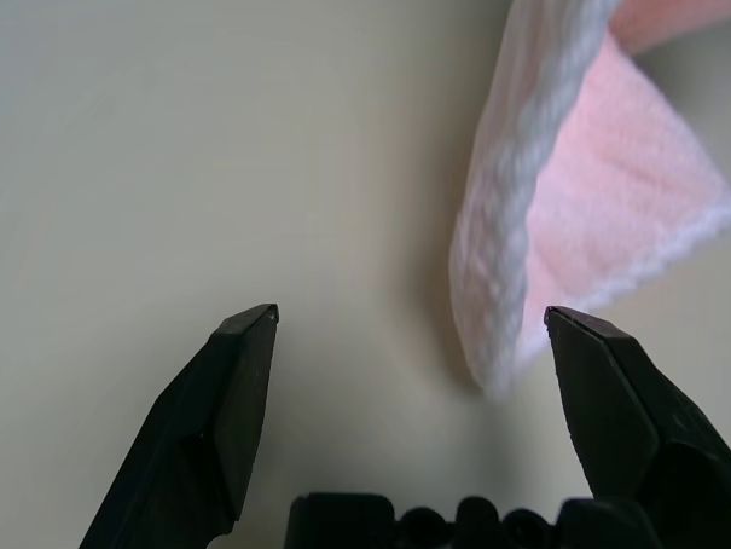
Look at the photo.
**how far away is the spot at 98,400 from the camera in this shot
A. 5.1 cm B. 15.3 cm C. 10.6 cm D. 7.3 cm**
B

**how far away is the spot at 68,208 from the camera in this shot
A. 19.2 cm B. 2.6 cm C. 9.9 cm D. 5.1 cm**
A

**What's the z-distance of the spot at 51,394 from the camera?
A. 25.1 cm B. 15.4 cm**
B

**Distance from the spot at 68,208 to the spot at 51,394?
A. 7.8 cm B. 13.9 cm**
A

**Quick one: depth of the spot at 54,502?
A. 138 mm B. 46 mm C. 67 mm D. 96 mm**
A

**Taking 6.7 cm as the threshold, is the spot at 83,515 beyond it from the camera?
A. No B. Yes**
B

